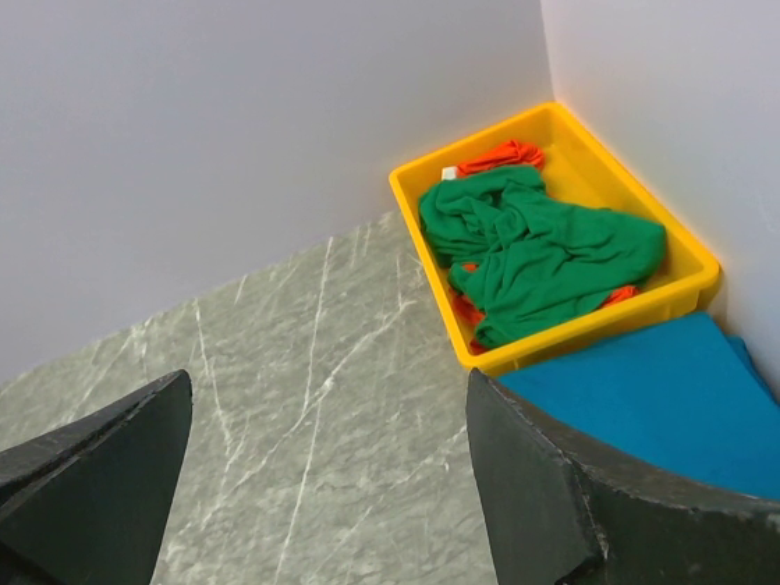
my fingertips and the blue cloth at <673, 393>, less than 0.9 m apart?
yes

